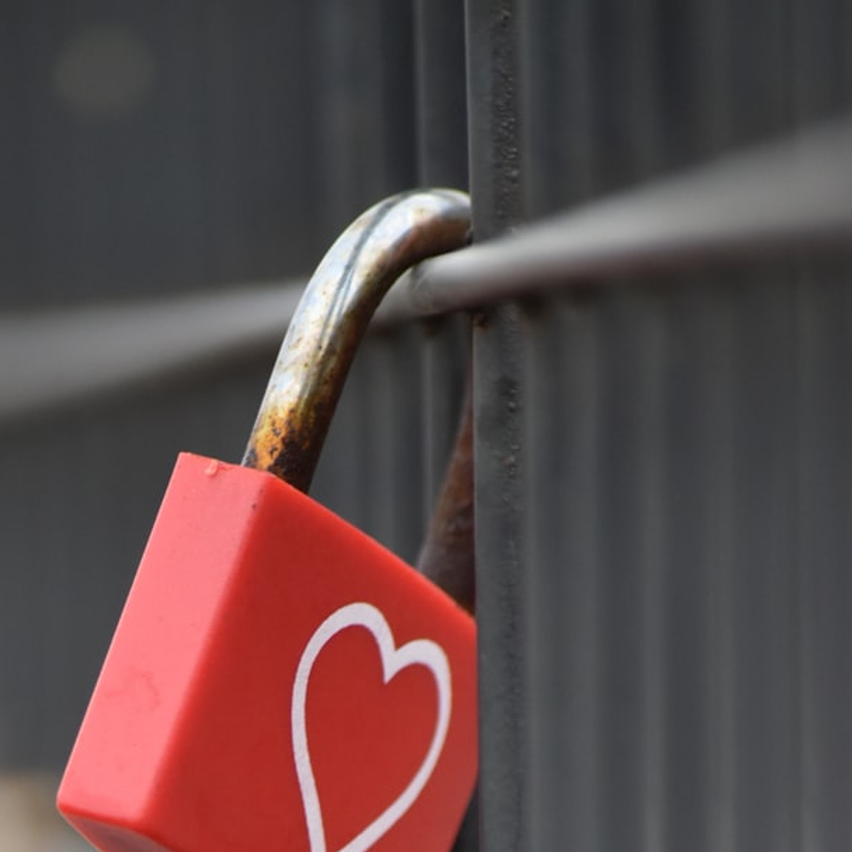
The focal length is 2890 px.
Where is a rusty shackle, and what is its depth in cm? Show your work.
Location: (336, 350)
Edge pixels: (357, 219), (462, 607)
Span in pixels = √((462 − 357)² + (607 − 219)²) = 402 px
True span ≈ 3.5 cm
Depth = focal length × true span / span in pixels = 2890 × 3.5 / 402 = 25.2 cm
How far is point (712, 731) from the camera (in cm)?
25.0
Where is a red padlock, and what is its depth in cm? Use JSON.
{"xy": [288, 680], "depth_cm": 24.1}
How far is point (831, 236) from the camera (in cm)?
22.4
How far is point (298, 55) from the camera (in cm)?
34.4
